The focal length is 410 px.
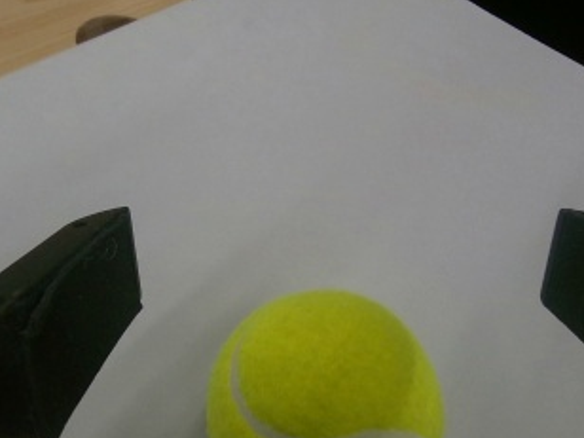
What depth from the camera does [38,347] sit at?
0.06 m

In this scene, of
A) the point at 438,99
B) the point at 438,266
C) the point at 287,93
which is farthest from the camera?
the point at 438,99

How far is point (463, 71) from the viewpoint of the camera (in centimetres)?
28.7

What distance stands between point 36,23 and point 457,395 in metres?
0.32

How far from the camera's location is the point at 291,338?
0.10m

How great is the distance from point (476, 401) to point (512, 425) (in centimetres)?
1.6

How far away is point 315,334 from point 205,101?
163mm

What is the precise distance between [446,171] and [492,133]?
2.09 inches

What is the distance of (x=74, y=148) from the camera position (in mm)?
194

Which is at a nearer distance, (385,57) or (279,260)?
(279,260)

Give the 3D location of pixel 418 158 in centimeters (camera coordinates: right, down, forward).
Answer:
(7.2, -3.5, 23.3)

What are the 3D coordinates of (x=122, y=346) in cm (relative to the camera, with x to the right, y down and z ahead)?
(-6.2, 4.7, 15.2)

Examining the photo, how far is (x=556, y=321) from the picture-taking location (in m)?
0.19

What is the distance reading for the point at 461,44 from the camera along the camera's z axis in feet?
1.00

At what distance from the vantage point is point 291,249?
0.614ft

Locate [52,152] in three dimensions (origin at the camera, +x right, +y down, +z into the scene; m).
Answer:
(-0.111, -0.031, 0.190)

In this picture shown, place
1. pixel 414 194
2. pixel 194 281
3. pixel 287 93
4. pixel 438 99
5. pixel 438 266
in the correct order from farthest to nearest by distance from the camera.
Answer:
pixel 438 99, pixel 287 93, pixel 414 194, pixel 438 266, pixel 194 281

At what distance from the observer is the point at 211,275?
0.568 feet

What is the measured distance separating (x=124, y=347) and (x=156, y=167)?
85 mm

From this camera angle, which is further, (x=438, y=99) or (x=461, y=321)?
(x=438, y=99)

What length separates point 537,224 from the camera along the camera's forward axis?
224mm

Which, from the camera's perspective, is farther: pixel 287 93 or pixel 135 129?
pixel 287 93

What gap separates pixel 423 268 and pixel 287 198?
0.241ft
